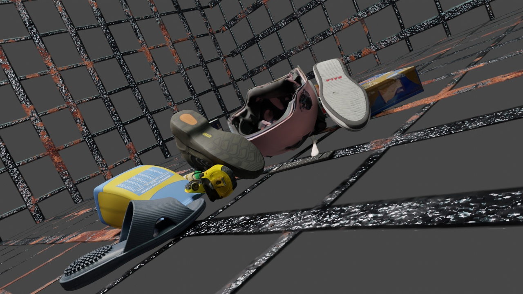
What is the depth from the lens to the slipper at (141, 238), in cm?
63.2
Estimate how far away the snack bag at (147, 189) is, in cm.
85.9
